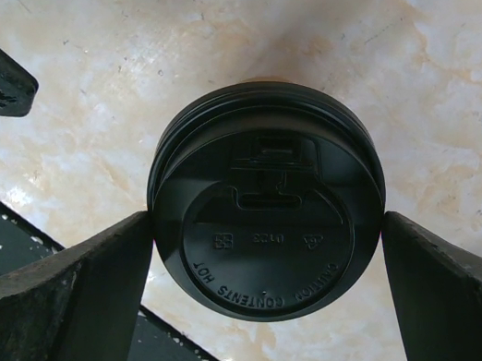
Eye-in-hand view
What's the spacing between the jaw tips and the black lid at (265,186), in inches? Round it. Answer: It measures 1 inch.
